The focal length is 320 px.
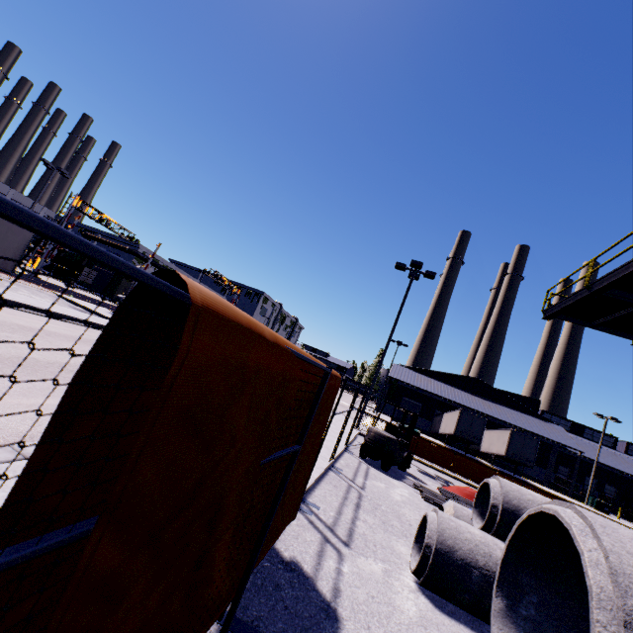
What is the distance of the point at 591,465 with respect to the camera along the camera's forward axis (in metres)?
47.0

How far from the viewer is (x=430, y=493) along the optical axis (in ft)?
31.9

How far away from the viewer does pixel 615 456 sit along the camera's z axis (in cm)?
4531

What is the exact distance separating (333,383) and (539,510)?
8.66ft

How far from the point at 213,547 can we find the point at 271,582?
245cm

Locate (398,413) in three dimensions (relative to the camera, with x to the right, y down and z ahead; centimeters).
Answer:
(1262, 1507, 4897)

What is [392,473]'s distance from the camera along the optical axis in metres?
11.0

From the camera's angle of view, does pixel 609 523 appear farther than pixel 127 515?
Yes

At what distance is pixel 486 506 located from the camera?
563 cm

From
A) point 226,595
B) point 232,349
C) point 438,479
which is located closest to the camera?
point 232,349

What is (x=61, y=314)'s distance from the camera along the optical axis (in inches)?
582

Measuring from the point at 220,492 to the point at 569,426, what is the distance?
67.2 meters

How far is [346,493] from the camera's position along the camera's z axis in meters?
7.06

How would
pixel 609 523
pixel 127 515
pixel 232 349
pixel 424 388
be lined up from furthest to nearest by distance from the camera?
pixel 424 388
pixel 609 523
pixel 232 349
pixel 127 515

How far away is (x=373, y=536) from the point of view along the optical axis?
545 centimetres

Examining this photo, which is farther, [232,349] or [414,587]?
[414,587]

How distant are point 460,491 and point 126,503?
13.1 metres

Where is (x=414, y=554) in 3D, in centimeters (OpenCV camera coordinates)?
(158, 381, 507)

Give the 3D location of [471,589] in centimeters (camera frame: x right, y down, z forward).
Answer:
(206, 363, 420)

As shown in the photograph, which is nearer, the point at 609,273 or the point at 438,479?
the point at 609,273

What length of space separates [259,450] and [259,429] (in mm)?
216

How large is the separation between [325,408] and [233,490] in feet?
7.74

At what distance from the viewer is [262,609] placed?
116 inches
